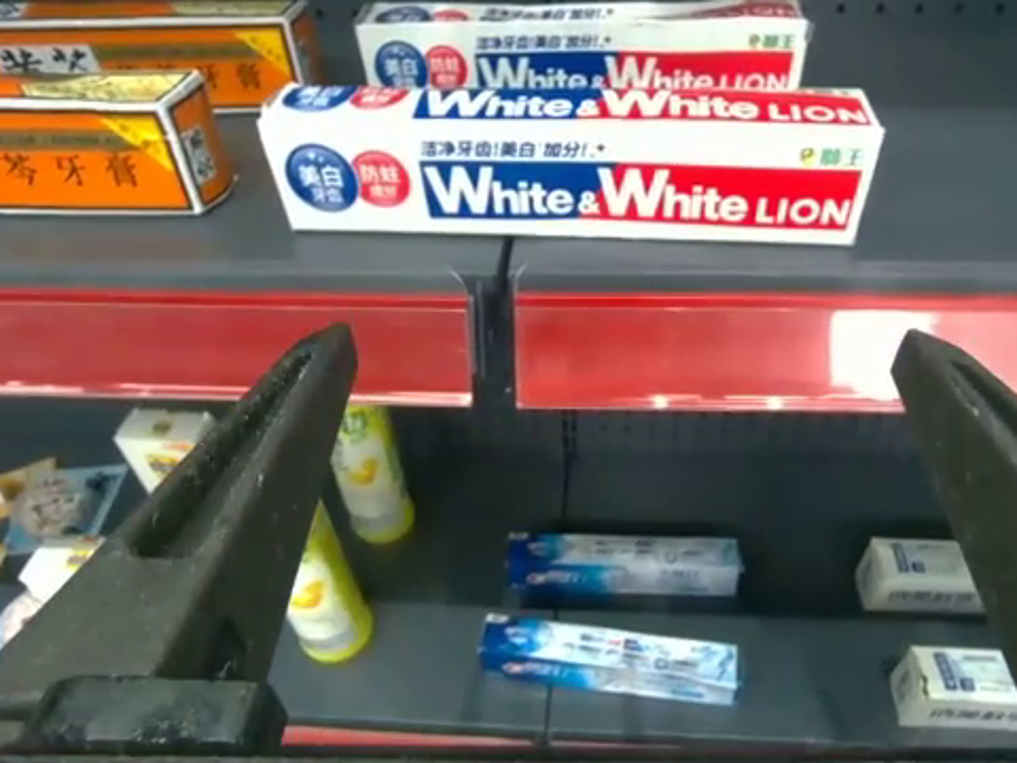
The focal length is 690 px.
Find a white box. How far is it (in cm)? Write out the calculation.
Location: (732, 166)
Endpoints: (267, 161), (873, 168)
Size in the image = sqrt((873 - 267)^2 + (168 - 161)^2) = 606 px
True size: about 20.8 cm
Distance = focal length * true size / size in the image = 690 * 20.8 / 606 = 23.7 cm
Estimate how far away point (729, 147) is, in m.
0.227
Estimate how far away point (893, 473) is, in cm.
69.9
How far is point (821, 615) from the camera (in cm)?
60.1
